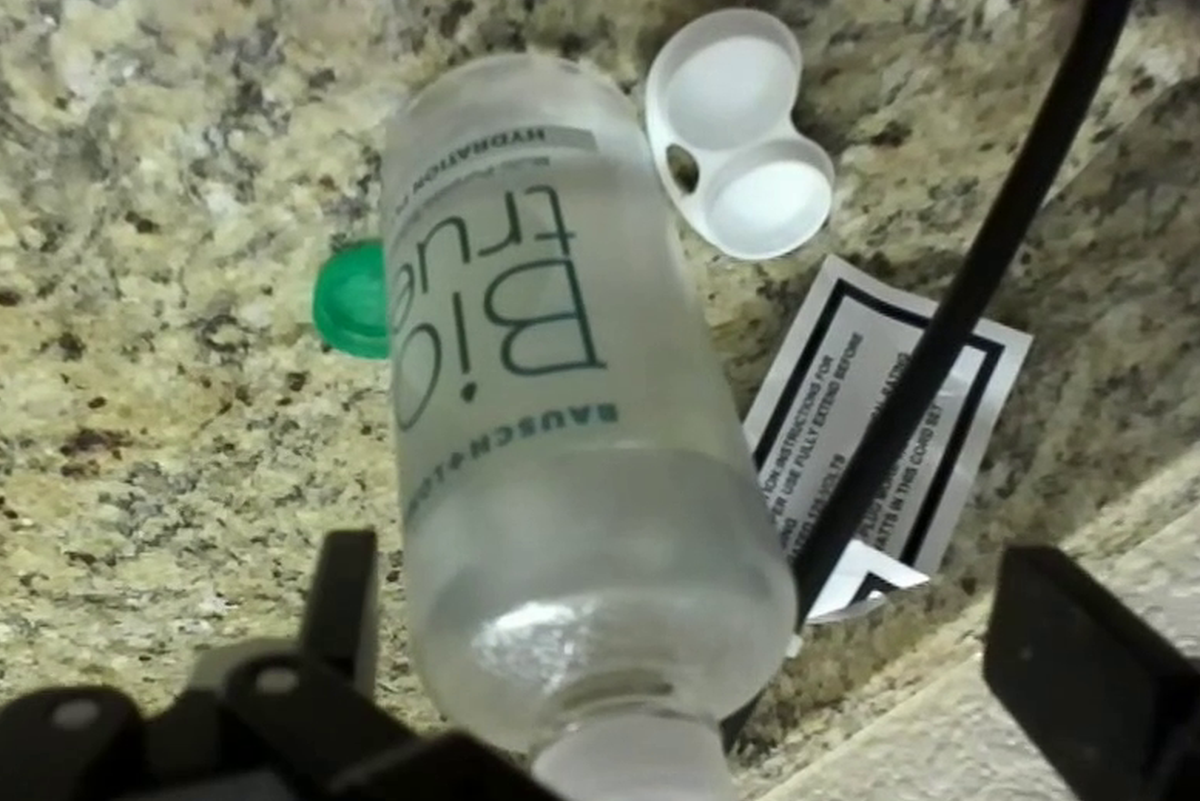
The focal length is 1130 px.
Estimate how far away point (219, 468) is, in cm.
33.4
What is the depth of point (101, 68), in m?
0.23
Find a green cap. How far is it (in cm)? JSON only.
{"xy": [350, 298], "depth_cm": 28.2}
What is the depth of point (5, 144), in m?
0.24
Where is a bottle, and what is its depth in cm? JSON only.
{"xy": [597, 576], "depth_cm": 15.6}
